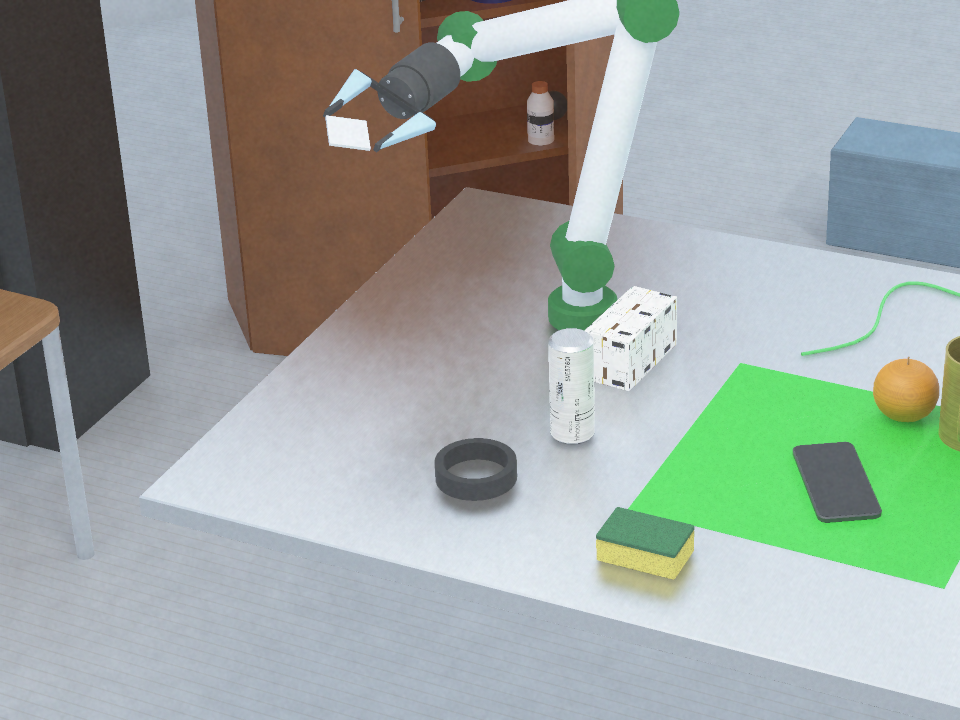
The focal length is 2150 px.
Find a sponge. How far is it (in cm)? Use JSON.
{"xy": [645, 542], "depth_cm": 232.2}
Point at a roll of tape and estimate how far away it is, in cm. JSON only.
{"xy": [477, 485], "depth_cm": 245.4}
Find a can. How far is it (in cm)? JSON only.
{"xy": [571, 386], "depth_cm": 251.3}
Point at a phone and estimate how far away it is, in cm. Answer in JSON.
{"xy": [836, 482], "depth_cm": 245.4}
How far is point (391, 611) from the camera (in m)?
3.35
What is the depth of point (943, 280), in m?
2.87
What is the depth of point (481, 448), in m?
2.53
